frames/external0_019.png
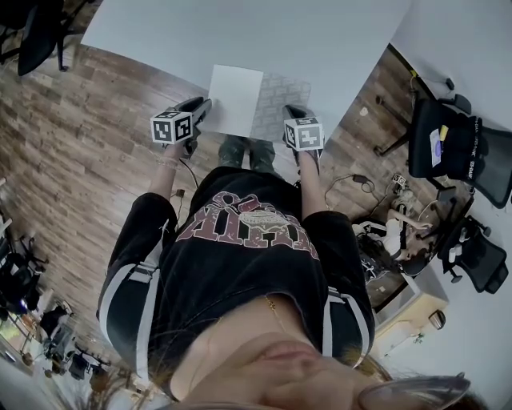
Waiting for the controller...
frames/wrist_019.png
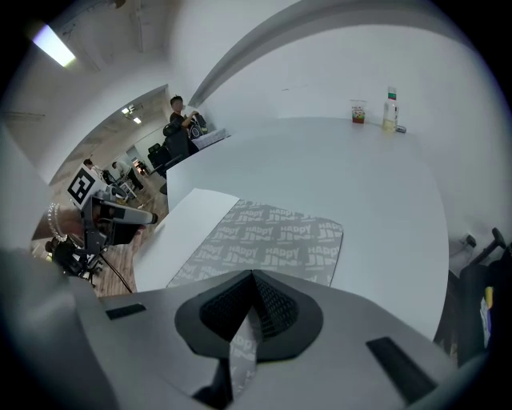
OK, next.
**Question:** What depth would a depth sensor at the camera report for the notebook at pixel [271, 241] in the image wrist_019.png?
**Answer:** 13.8 centimeters

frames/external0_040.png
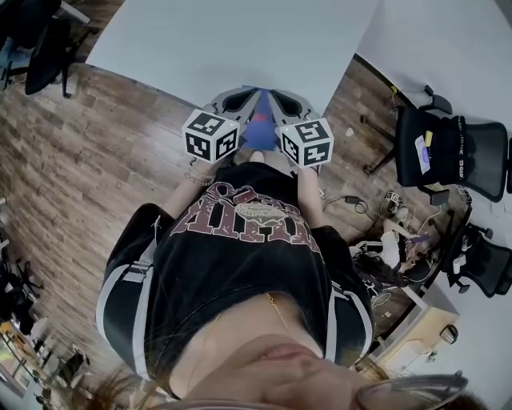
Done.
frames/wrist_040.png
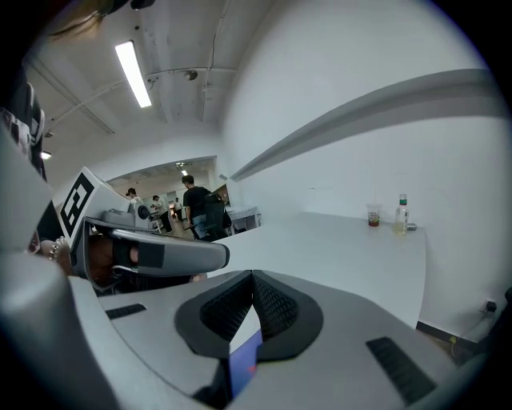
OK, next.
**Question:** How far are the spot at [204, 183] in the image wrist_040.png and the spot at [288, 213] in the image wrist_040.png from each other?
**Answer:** 493.6 centimeters

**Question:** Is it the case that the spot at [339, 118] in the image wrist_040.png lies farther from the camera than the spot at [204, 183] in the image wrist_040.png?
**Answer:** no

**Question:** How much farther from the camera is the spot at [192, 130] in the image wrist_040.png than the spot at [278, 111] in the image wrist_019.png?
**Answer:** 168.7 centimeters

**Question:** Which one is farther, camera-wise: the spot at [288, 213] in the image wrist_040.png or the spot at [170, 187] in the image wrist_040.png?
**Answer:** the spot at [170, 187] in the image wrist_040.png

